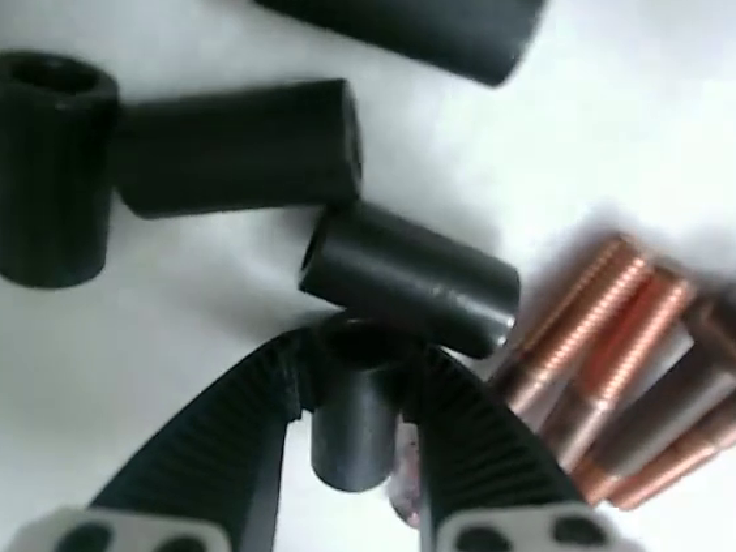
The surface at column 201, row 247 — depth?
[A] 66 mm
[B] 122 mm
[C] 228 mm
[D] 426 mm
B
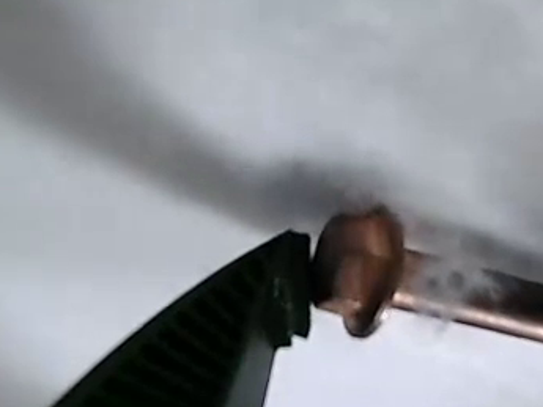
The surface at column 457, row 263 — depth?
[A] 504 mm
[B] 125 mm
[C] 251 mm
B
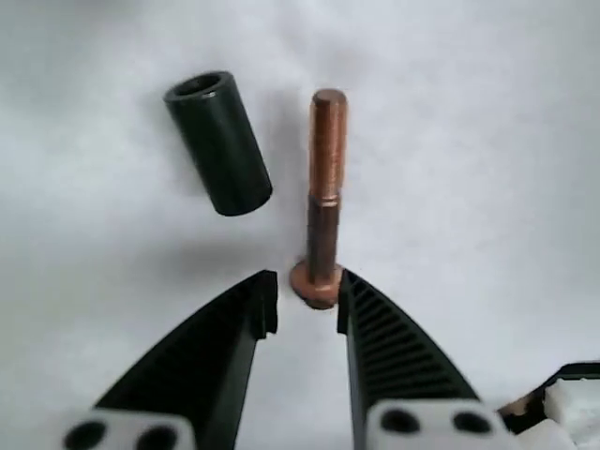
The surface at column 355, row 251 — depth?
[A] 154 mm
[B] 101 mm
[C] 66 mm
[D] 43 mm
A
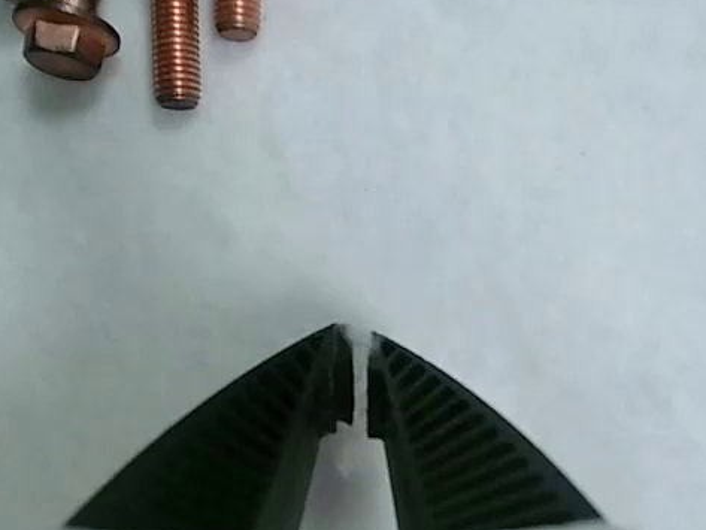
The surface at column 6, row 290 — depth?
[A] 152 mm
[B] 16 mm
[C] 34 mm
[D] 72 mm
A
